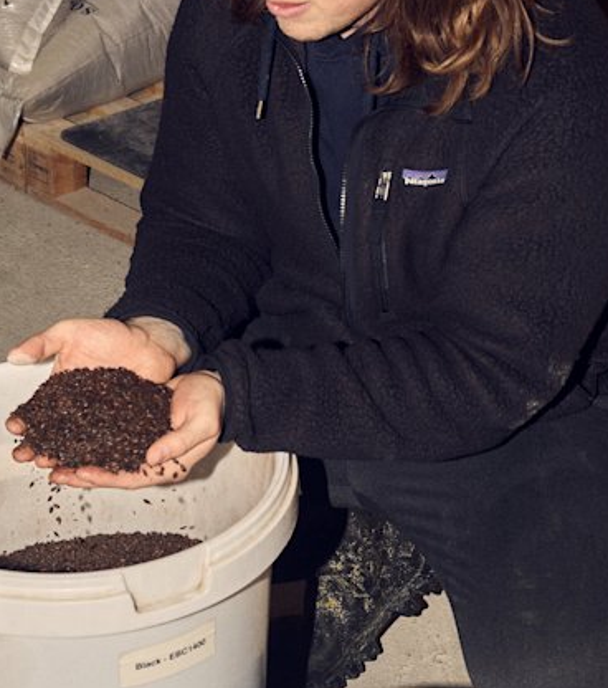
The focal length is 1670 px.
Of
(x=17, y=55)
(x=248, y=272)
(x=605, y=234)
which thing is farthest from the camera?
(x=17, y=55)

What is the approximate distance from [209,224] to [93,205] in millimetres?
1330

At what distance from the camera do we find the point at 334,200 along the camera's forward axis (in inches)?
72.1

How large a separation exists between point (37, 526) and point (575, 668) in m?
0.62

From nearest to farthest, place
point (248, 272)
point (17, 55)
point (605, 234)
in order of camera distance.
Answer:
point (605, 234) < point (248, 272) < point (17, 55)

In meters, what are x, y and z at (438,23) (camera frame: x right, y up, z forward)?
(0.13, 0.31, 1.63)

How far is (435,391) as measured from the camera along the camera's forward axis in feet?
5.44

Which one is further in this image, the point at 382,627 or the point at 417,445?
the point at 382,627

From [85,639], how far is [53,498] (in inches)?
16.2

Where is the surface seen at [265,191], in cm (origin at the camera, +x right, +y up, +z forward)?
(-4, 17, 187)

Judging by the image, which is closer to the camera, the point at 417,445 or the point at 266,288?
the point at 417,445

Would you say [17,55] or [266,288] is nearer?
[266,288]

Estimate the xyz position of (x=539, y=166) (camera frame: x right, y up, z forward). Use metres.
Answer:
(0.23, 0.17, 1.63)

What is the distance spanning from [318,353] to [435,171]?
229 millimetres

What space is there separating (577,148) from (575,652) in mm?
499

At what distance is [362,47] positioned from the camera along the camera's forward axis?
174 cm

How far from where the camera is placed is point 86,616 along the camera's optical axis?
4.75 ft

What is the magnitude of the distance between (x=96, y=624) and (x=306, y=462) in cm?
56

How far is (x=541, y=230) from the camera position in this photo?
5.35 ft

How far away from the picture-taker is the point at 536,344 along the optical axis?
1.65m

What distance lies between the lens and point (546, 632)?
1.69 m

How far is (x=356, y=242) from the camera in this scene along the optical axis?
1.79 meters

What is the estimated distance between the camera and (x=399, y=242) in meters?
1.77
